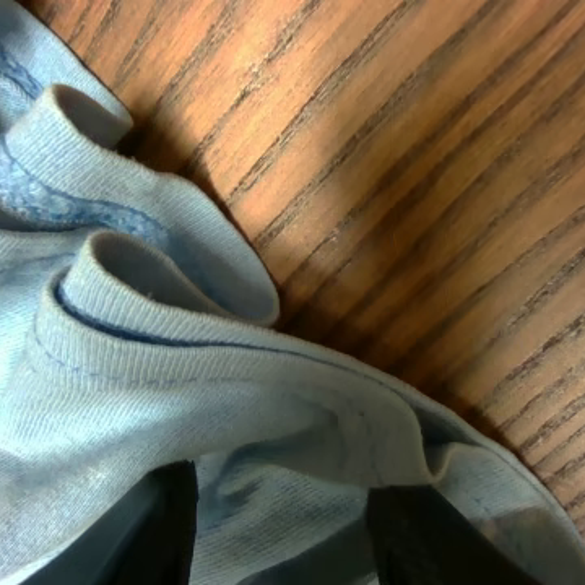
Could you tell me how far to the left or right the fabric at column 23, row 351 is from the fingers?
Probably 0.045 m to the left.
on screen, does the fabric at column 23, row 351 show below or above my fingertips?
In the picture, the fabric at column 23, row 351 is above the fingertips.
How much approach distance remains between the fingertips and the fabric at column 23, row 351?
Still 0.007 m.
